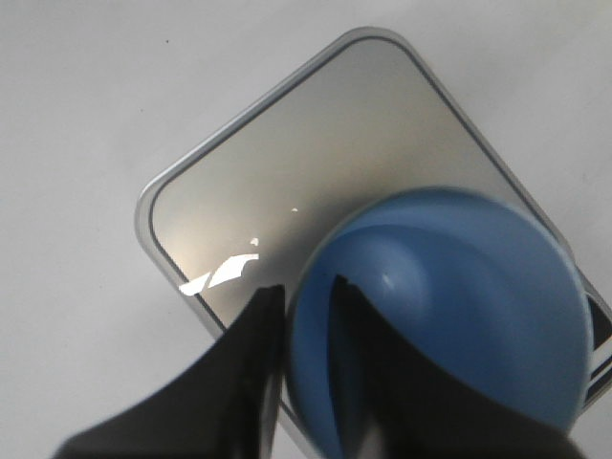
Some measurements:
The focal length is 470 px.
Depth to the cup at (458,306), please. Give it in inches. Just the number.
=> 6.9
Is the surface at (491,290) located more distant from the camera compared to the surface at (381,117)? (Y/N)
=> N
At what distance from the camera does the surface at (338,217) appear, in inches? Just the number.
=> 7.8
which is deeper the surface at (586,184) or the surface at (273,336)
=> surface at (586,184)
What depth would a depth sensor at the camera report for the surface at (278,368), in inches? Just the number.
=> 4.3
